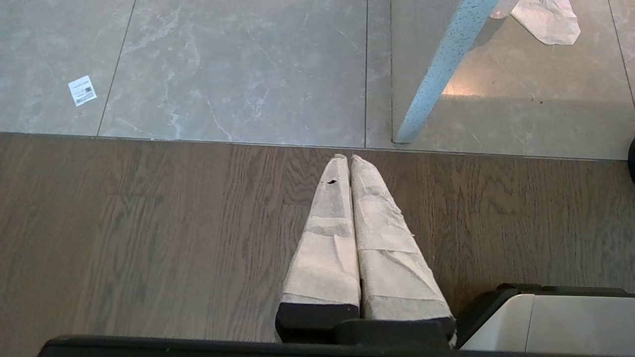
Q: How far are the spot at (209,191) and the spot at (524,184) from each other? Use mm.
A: 702 millimeters.
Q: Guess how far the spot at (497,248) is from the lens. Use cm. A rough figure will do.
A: 68 centimeters.
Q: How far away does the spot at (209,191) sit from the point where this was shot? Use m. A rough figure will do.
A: 0.72 meters.
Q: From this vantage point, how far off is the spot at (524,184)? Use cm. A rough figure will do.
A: 71 centimeters.
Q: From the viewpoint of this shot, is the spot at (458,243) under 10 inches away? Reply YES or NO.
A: NO.
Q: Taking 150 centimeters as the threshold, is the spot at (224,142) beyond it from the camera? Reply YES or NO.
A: NO.
